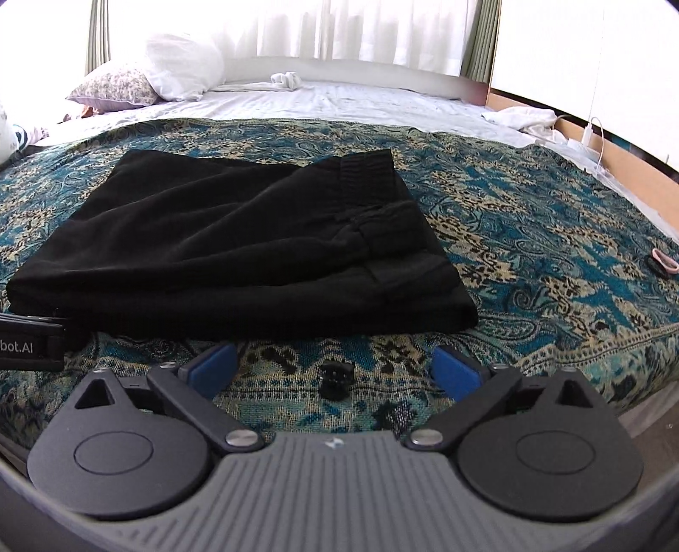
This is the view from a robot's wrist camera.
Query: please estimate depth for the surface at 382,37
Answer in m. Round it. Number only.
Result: 1.36
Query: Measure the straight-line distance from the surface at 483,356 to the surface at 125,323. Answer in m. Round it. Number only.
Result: 0.20
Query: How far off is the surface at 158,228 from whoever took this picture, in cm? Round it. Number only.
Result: 20
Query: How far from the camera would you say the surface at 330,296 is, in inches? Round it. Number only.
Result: 6
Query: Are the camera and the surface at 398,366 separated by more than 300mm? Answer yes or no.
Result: No.
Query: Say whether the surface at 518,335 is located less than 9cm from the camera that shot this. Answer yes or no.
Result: No.
